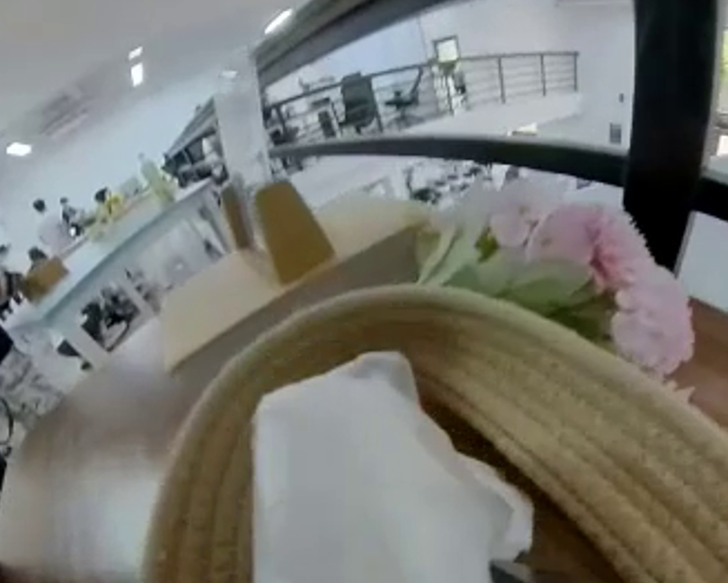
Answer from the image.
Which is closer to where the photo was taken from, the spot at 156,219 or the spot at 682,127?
the spot at 682,127
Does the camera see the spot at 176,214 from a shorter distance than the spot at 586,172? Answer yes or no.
no
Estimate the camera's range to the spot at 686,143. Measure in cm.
17.6 centimeters
